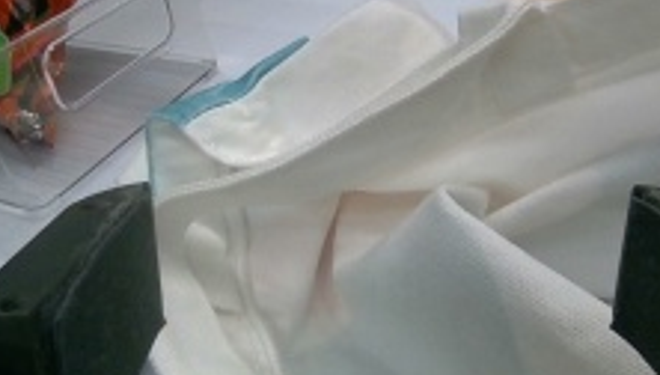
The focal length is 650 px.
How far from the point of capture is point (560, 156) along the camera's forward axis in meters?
0.185

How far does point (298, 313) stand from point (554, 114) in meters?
0.100

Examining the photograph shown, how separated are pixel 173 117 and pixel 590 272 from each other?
0.144m

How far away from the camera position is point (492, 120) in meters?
0.189

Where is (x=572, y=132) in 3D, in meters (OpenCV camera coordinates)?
(0.069, -0.016, 0.182)

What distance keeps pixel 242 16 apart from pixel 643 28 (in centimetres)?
34.9

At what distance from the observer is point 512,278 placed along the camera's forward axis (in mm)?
140

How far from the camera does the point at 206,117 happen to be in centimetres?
22.1

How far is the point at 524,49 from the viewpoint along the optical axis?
17.5 cm

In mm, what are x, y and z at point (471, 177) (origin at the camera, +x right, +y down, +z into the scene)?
(43, -3, 195)

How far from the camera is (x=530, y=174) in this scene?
0.189 meters

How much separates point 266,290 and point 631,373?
12.2 centimetres

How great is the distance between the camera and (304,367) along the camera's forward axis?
0.650ft

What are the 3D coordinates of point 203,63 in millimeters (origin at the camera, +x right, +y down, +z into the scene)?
(-79, -78, 414)

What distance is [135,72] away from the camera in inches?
16.42

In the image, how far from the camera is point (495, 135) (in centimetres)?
19.1
